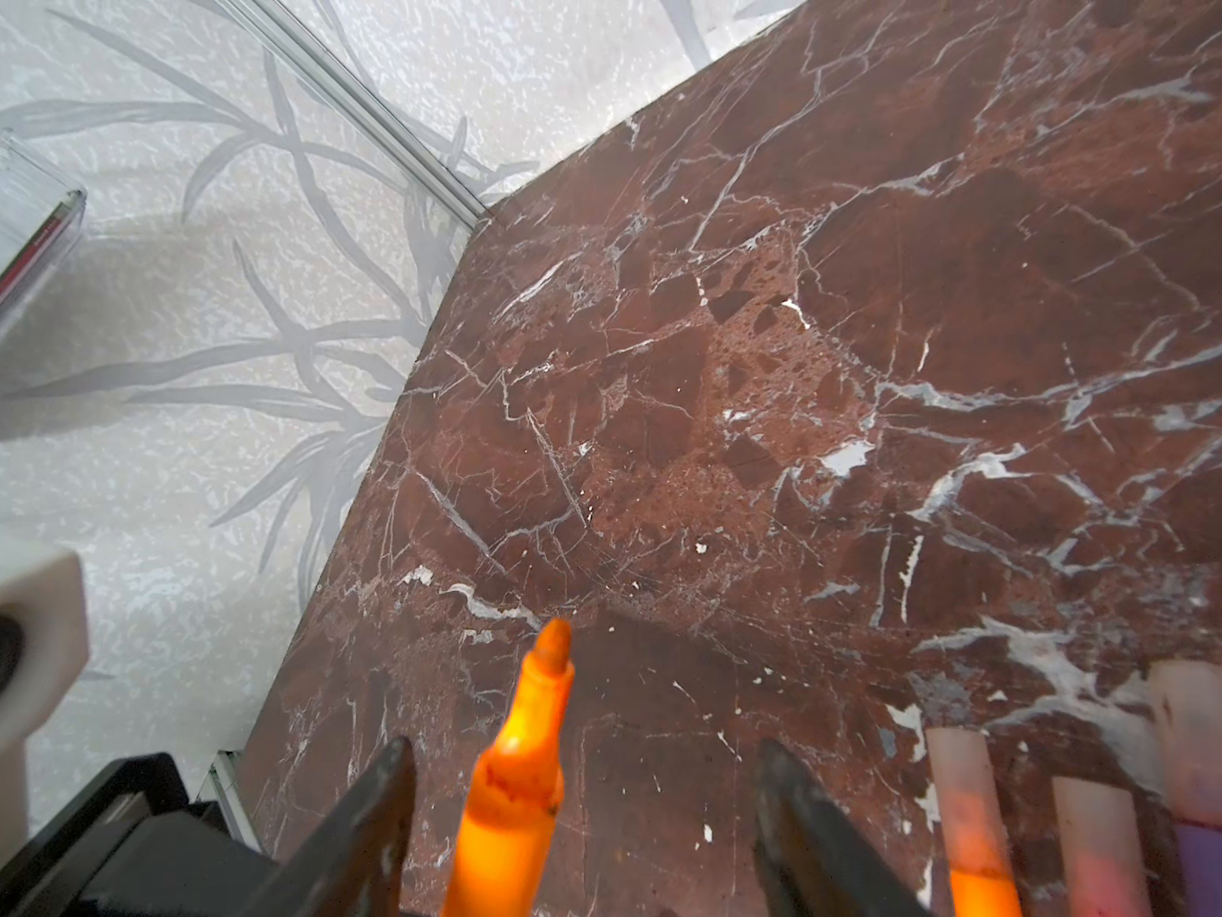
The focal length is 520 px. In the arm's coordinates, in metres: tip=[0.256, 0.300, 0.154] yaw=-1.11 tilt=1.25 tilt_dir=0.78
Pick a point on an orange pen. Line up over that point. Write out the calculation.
Orange pen: pixel (514, 798)
Where the gripper would land: (569, 761)
Gap right in the image ≈ 0.001 m
Gap up in the image ≈ -0.006 m
Image right, in the arm's axes = (cos(yaw), sin(yaw)) = (cos(-1.11), sin(-1.11)) = (0.445, -0.896)
Image up, in the arm's axes = (-sin(yaw), cos(yaw)) = (0.896, 0.445)
Move = gap right × image right + gap up × image up = 0.001 × (0.445, -0.896) + (-0.006) × (0.896, 0.445) = (-0.005, -0.004) m
Goal = tip + move = (0.256, 0.300) + (-0.005, -0.004) = (0.251, 0.296) m
Length of the move = √((-0.005)² + (-0.004)²) = 0.006 m
Lined up to begin with (within 0.02 m)? 0.006 < 0.02, so yes
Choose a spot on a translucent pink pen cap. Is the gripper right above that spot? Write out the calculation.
Translucent pink pen cap: pixel (1093, 808)
Where the gripper would land: (569, 761)
Gap right in the image ≈ 0.064 m
Gap up in the image ≈ -0.002 m
Image right, in the arm's axes = (cos(yaw), sin(yaw)) = (cos(-1.11), sin(-1.11)) = (0.445, -0.896)
Image up, in the arm's axes = (-sin(yaw), cos(yaw)) = (0.896, 0.445)
Move = gap right × image right + gap up × image up = 0.064 × (0.445, -0.896) + (-0.002) × (0.896, 0.445) = (0.027, -0.058) m
Goal = tip + move = (0.256, 0.300) + (0.027, -0.058) = (0.283, 0.242) m
Length of the move = √(0.027² + (-0.058)²) = 0.064 m
Lined up (within 0.02 m)? 0.064 ≥ 0.02, so no
